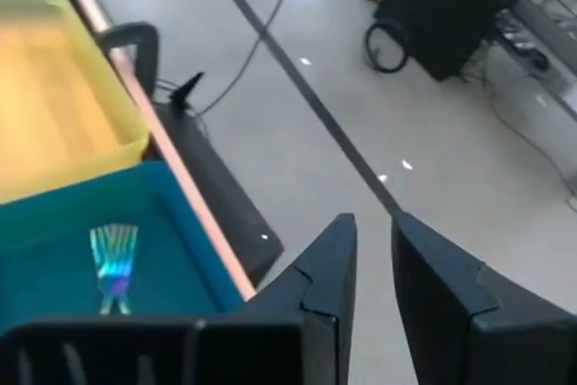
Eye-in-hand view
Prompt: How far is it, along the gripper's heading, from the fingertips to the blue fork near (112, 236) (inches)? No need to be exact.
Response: Close to 10in.

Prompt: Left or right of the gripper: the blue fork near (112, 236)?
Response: That's left.

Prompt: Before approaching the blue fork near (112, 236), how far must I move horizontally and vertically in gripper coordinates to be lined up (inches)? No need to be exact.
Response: Shift 9in to the left and 7in down.

